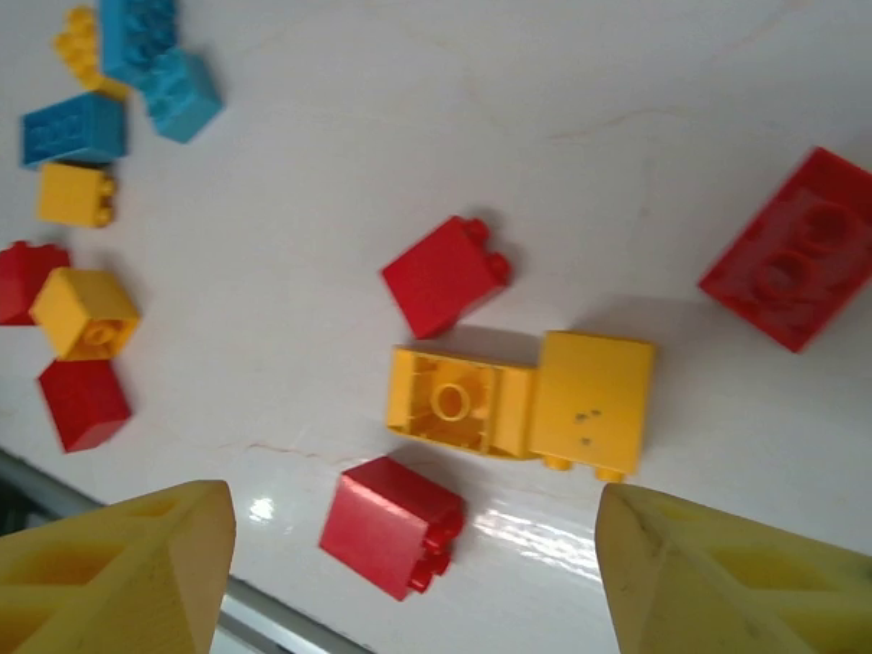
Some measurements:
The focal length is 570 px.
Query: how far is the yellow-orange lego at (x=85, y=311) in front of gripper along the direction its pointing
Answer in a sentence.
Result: In the pointing direction, the distance still to close between the jaws and the yellow-orange lego at (x=85, y=311) is 17.9 cm.
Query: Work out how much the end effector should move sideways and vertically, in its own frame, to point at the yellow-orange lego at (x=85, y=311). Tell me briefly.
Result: Shift 16.4 cm to the left and 5.5 cm down.
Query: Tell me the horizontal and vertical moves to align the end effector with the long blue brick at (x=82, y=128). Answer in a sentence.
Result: To point right at the long blue brick at (x=82, y=128), I need to shift 17.9 cm to the left and 2.3 cm up.
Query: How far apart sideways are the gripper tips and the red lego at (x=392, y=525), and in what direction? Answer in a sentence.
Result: Compared with the fingertips, the red lego at (x=392, y=525) sits off to the side by 0.7 cm to the left.
